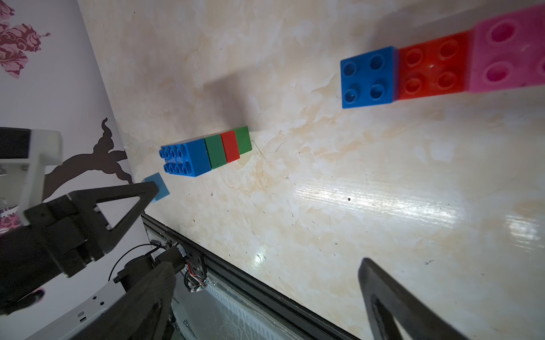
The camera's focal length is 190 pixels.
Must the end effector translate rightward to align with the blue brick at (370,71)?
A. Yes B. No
A. Yes
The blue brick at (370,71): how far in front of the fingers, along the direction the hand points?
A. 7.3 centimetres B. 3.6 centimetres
A. 7.3 centimetres
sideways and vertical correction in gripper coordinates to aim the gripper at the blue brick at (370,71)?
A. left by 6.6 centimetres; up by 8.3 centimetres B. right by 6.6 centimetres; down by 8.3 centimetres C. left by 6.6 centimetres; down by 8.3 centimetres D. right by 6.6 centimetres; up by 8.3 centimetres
D. right by 6.6 centimetres; up by 8.3 centimetres
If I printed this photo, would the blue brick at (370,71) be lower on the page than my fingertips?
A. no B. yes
A. no
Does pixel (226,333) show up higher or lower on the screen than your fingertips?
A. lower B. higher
A. lower
